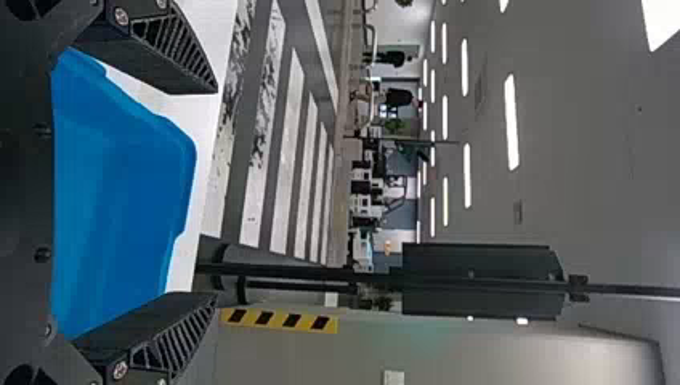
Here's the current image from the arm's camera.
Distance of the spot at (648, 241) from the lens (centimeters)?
214.9 centimeters, roughly.
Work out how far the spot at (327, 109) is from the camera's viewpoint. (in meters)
The camera is 6.173 meters from the spot at (327, 109).
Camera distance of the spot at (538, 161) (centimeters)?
Its depth is about 385.8 centimeters.
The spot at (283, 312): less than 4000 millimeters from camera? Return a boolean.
True
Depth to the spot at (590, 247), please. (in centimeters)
The camera is 276.5 centimeters from the spot at (590, 247).
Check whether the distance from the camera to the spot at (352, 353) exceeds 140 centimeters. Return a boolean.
True
